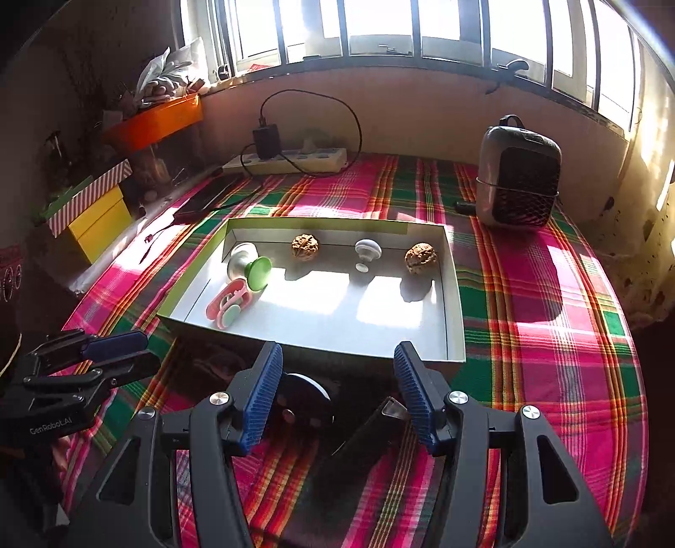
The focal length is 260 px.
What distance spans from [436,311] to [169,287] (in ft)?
0.941

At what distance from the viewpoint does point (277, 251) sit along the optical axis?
279 mm

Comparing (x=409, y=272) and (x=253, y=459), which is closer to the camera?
(x=253, y=459)

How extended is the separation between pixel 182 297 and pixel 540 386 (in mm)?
321

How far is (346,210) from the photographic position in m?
0.332

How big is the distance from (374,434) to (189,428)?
3.94 inches

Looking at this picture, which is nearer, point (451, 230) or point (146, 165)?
point (451, 230)

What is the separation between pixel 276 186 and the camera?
0.411 meters

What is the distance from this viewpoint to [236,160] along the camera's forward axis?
1.614 ft

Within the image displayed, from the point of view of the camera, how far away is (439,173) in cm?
41.5

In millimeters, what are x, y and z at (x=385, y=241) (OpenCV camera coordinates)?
(51, -42, 261)

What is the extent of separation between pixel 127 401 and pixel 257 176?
43.7 cm

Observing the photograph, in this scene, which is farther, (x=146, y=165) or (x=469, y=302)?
(x=146, y=165)

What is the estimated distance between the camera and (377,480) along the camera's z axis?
0.124m

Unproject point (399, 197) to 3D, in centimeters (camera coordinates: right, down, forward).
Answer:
(9.2, -12.4, 35.3)

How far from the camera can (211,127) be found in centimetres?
52.8

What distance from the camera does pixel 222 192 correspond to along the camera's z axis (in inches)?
15.88

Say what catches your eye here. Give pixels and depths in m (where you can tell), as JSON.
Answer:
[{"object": "orange tray", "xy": [156, 122], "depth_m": 0.362}, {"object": "yellow box", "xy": [99, 223]}, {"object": "round black disc", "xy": [303, 400], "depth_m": 0.144}, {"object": "small heater", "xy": [517, 181], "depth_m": 0.227}]
